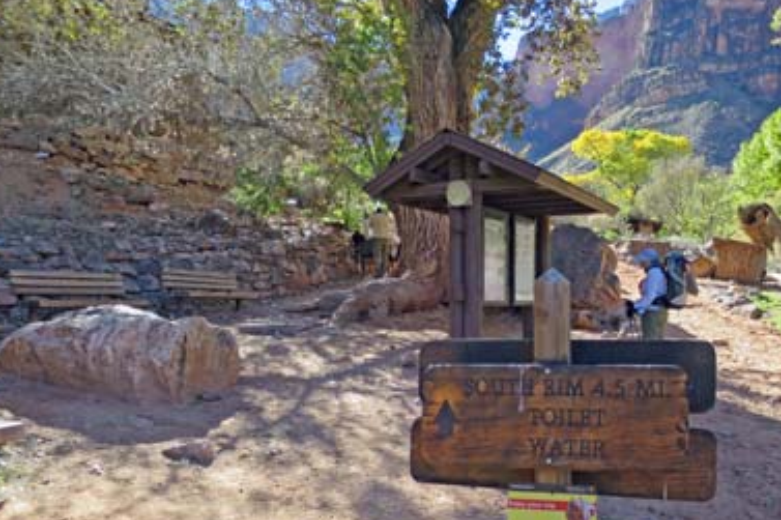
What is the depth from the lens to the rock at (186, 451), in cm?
408.6
